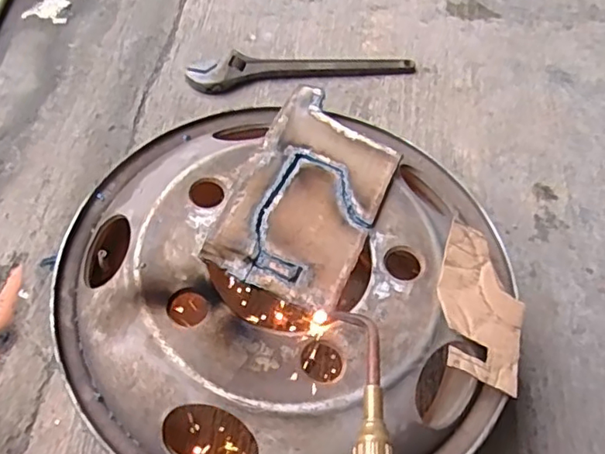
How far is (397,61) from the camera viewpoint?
1.014m

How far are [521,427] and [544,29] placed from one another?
0.782m

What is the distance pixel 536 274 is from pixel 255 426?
506 millimetres

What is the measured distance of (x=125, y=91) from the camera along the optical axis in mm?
896

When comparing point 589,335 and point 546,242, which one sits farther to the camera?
point 546,242

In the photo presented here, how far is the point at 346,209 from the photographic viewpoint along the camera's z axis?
54.7 cm

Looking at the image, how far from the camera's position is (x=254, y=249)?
513 millimetres

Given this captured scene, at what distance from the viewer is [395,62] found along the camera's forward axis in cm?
101.2

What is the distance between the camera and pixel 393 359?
47.6cm

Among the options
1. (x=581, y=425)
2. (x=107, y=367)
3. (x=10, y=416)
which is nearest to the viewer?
(x=107, y=367)

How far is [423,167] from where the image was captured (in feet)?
2.114

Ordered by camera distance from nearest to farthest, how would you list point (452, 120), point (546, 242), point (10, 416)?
point (10, 416), point (546, 242), point (452, 120)

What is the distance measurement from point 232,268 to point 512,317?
259mm

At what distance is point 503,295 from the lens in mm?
544

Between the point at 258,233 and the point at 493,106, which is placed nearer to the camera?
the point at 258,233

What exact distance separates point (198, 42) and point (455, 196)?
1.913 feet

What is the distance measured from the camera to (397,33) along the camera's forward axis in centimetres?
107.0

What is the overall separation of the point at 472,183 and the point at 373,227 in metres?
0.387

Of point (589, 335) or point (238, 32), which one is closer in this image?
point (589, 335)

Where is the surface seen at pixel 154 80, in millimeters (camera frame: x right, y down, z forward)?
(-244, -242, 931)

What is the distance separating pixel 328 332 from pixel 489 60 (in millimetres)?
756

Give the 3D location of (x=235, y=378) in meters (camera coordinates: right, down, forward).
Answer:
(-0.054, 0.121, 0.453)

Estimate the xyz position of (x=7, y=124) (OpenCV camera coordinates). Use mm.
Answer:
(-449, -156, 847)
